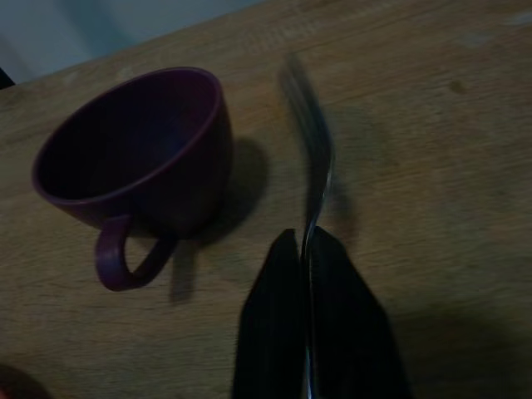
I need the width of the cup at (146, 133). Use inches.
3.2 inches
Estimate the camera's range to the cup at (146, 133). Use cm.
20.7 centimetres
